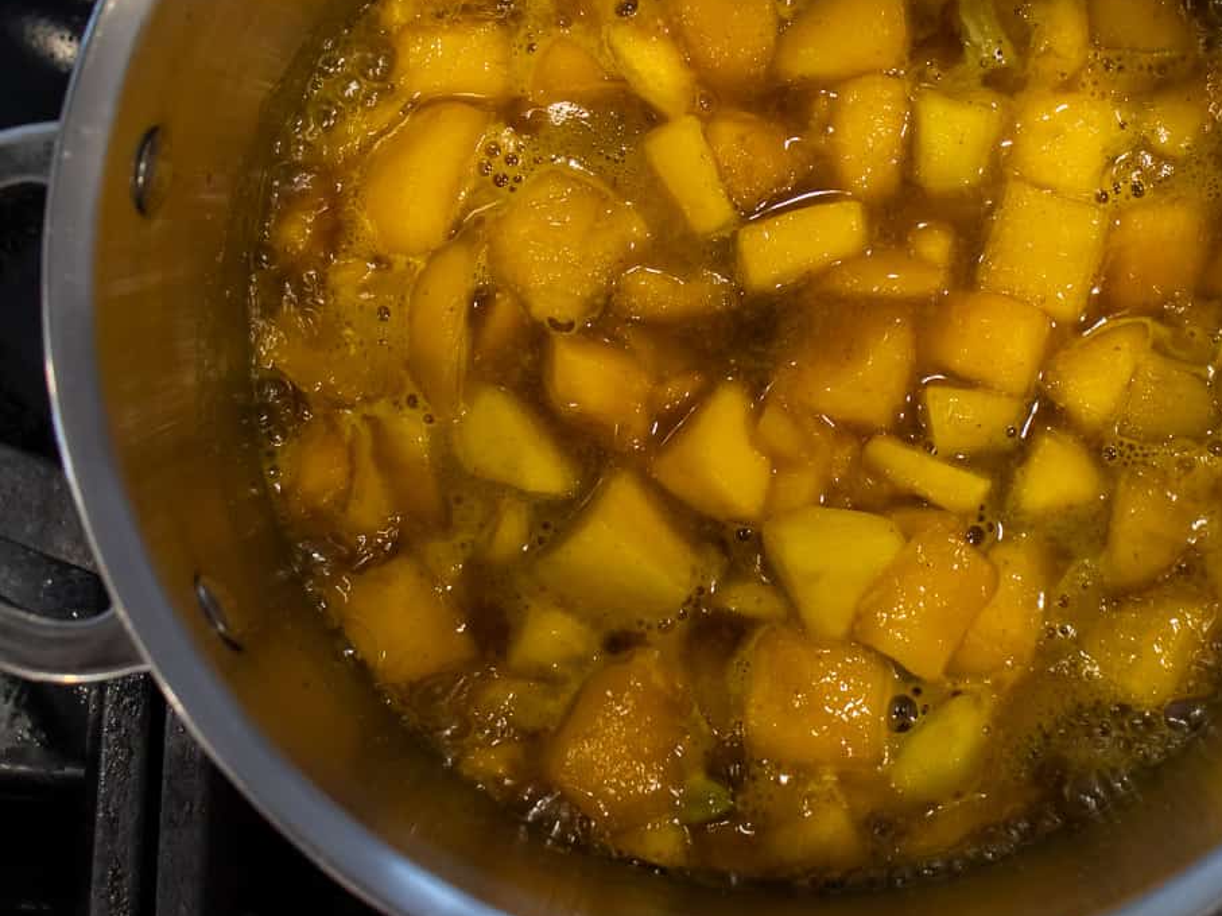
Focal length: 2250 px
Operator: Okay, and how long is the diced mango at x=443, y=322?
Robot: Approximately 1 in.
Operator: Give me the range from the camera to the diced mango at x=443, y=322.
Robot: Approximately 15 in.
